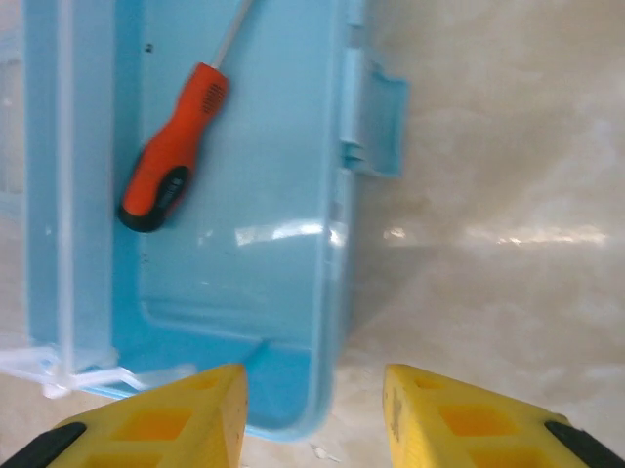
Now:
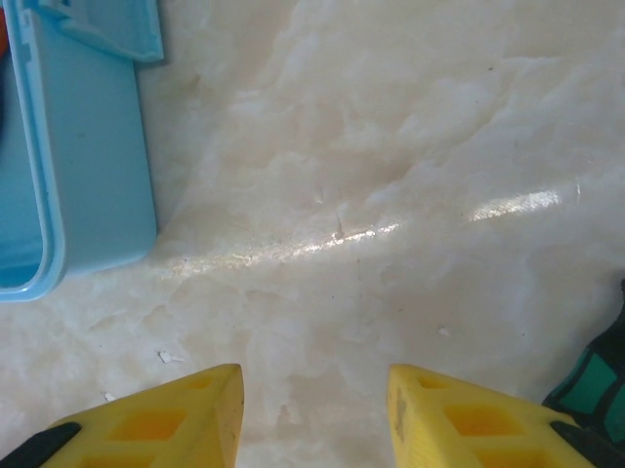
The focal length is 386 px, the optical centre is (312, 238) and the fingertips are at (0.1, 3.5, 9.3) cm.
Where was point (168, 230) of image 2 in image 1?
[356, 338]
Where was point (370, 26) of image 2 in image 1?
out of view
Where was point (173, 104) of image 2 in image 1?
[389, 219]
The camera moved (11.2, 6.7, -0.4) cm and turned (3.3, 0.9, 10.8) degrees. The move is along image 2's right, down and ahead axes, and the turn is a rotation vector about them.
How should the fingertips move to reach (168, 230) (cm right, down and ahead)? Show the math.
Same point in image 1: (356, 338)
Lens distortion: small
Corrected for the turn = (356, 338) rotated by (-3.3, -0.9, -10.8) degrees = (371, 352)
Shift in x = 371 - 168 = 203 px
Pixels from centre = 371 - 312 = 59 px
Depth = (focal length · move right - pixels from centre · move ahead) / shift = (386 · 11.2 - 59 · (-0.4)) / 203 = (4323.2 - (-23.6)) / 203 = 4346.8 / 203 = 21.4 cm
Right of the camera = (x - centre x) · depth / focal length = (168 - 312) · 21.4 / 386 = -8.0 cm
Down from the camera = (y - centre y) · depth / focal length = (230 - 238) · 21.4 / 386 = -0.4 cm
Offset = (right, down, depth) - fingertips = (-8.0, -0.4, 21.4) - (0.1, 3.5, 9.3) = (-8.1, -3.9, 12.1) cm
Would the fingertips close on that exact spot? no
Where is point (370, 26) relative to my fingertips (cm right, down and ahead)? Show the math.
Same point in image 1: out of view, so can't triangulate
Estimated depth ≈ 17.8 cm
Right of the camera = (x - centre x) · depth / focal length = (370 - 312) · 17.8 / 386 = 2.7 cm
Down from the camera = (y - centre y) · depth / focal length = (26 - 238) · 17.8 / 386 = -9.8 cm
Offset = (right, down, depth) - fingertips = (2.7, -9.8, 17.8) - (0.1, 3.5, 9.3) = (2.6, -13.3, 8.5) cm
Would the fingertips close on that exact spot? no
